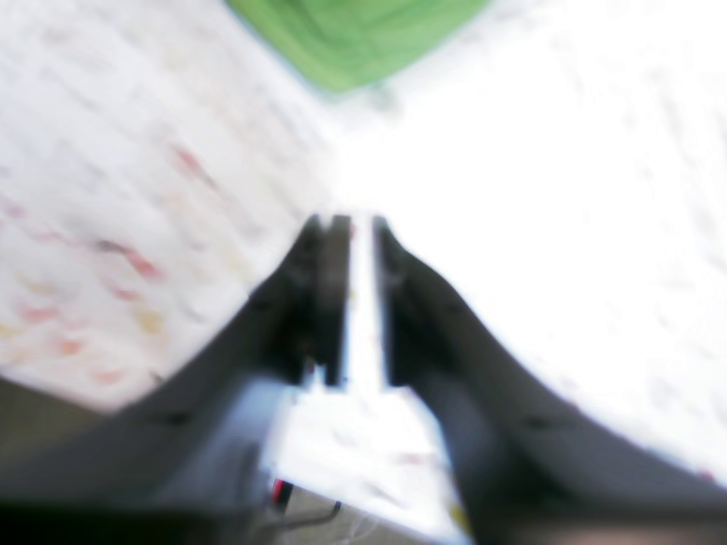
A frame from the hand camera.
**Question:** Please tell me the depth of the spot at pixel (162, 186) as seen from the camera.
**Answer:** 21.0 cm.

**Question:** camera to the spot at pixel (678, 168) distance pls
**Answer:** 20.9 cm.

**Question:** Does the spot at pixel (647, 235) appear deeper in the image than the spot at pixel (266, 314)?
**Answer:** Yes.

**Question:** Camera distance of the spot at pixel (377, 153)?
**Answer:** 20.9 cm.

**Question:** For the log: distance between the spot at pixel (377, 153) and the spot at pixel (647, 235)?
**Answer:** 14.2 cm.

